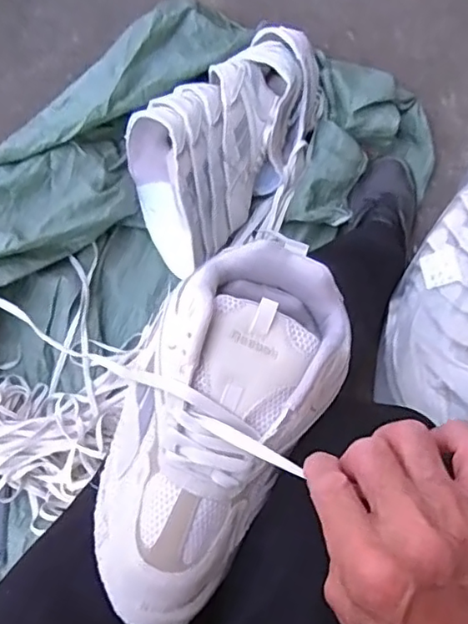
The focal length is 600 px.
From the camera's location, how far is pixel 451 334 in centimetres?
67.7

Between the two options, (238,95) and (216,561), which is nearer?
(216,561)

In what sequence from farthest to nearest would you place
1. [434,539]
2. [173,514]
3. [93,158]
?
[93,158] > [173,514] > [434,539]

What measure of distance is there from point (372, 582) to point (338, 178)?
684 millimetres

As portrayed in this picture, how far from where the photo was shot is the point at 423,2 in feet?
3.493

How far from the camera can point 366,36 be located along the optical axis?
39.82 inches

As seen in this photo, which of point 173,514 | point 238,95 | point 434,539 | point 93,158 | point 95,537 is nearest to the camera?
point 434,539

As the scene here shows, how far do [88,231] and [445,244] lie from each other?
1.543ft

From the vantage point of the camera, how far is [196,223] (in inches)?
31.50

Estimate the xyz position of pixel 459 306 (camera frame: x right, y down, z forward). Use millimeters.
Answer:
(259, -5, 690)

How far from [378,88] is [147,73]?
333 millimetres

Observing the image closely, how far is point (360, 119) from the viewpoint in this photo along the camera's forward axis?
2.835 ft

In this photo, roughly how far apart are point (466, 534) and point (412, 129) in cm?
78.0

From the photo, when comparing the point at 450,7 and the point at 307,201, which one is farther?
the point at 450,7

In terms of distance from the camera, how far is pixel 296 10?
1070 millimetres

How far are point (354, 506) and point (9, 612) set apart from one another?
26.1 centimetres

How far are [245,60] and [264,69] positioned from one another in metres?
0.047

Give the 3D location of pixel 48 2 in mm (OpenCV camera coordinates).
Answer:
(-318, -531, 1039)

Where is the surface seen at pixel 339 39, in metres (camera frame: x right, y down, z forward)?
(0.182, -0.466, 1.047)

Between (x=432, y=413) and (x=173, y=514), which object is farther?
(x=432, y=413)

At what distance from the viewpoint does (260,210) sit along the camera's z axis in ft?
2.900

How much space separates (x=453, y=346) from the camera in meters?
0.667

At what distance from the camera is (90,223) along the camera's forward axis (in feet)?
2.692
